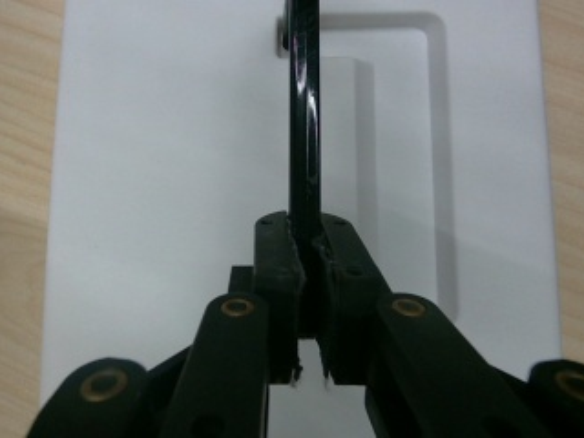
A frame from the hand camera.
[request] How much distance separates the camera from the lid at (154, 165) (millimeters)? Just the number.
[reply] 138
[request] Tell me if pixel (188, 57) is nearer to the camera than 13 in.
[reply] Yes.
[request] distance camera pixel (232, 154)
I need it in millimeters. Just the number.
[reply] 141
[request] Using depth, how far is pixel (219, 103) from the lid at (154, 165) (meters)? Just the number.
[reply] 0.032
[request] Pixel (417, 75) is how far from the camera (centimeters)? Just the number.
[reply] 16.2
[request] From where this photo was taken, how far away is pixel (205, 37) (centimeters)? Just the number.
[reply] 14.0
